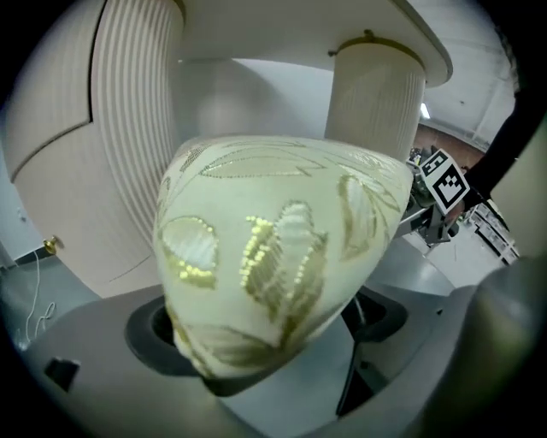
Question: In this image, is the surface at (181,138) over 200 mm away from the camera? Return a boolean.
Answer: true

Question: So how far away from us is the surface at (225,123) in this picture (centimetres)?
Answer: 46.5 cm

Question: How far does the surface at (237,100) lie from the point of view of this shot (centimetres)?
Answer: 42.4 cm

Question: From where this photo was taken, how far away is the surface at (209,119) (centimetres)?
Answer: 42.5 cm

